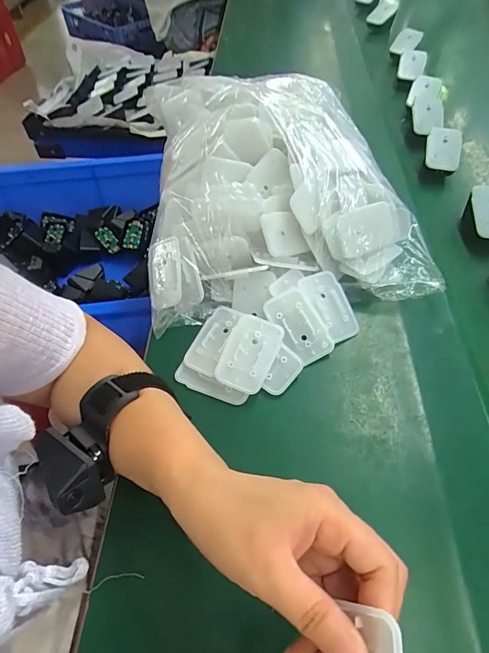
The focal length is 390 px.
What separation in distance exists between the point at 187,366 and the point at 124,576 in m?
0.163

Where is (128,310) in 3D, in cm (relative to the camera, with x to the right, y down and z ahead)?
(-16.6, -2.3, 56.0)

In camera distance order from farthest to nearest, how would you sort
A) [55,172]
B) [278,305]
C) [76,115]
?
[76,115], [55,172], [278,305]

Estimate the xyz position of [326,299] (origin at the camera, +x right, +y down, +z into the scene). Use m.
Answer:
(0.078, -0.025, 0.374)

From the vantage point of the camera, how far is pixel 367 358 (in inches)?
14.02

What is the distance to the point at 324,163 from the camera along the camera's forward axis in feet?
1.247

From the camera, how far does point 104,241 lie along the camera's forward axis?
2.485 ft

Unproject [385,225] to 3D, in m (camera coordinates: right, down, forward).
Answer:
(0.140, -0.100, 0.388)

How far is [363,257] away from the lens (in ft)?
1.272

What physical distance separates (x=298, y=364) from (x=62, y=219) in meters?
0.639

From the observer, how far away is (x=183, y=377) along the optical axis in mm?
351

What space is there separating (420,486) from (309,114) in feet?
1.181

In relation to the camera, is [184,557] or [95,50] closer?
[184,557]

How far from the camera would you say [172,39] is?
1.123 meters

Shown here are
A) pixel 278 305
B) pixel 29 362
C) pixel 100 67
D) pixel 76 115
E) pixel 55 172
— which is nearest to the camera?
pixel 29 362

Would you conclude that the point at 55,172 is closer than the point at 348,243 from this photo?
No

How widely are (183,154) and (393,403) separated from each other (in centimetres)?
32.0

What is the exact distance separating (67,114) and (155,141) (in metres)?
0.235

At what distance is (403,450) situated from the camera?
1.014ft

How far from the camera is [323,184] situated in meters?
0.372

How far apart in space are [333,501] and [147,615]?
15.9 centimetres

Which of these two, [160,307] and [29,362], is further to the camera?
[160,307]

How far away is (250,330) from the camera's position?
35.2 centimetres
